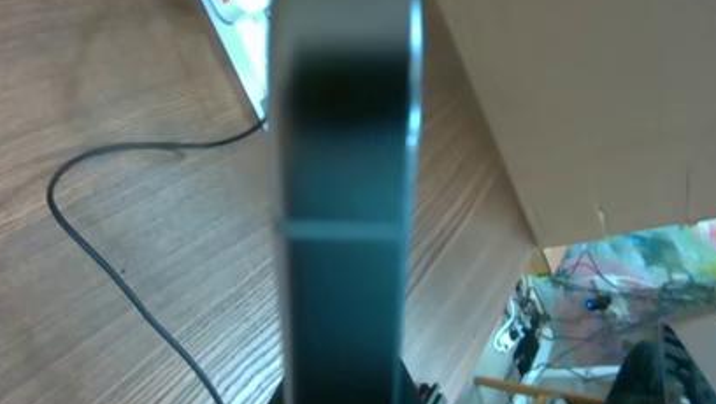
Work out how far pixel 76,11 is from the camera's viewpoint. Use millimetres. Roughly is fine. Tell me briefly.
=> It's 402 mm away.
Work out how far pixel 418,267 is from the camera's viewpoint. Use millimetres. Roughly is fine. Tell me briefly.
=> It's 657 mm away.
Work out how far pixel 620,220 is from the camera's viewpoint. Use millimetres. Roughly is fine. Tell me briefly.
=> It's 818 mm away.
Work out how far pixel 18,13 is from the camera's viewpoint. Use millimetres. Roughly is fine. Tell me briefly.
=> It's 371 mm away.
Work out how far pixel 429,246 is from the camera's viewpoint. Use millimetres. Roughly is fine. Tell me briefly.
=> It's 680 mm away.
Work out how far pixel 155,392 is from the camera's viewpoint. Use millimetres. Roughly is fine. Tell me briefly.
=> It's 397 mm away.
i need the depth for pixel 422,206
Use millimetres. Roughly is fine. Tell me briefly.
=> The depth is 684 mm.
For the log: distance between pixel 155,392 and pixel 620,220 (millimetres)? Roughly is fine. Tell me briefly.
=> They're about 675 mm apart.
